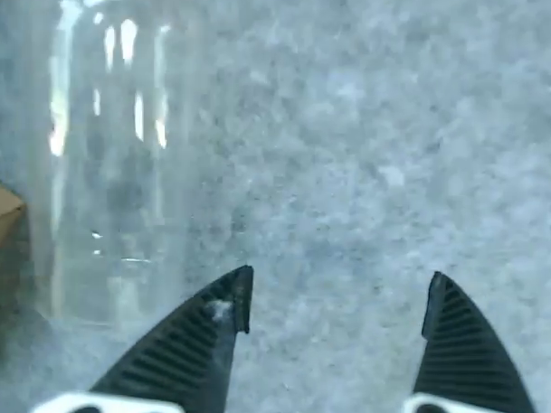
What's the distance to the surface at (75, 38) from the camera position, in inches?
4.9in, roughly.
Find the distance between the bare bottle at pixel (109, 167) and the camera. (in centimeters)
Roughly 13.7cm from the viewpoint.
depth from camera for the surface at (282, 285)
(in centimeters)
Looks like 14.6cm.
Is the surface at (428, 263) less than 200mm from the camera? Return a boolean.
True
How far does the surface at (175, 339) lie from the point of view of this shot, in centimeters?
Roughly 9.4cm from the viewpoint.
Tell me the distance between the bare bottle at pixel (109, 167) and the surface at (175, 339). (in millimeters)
It's about 69mm.
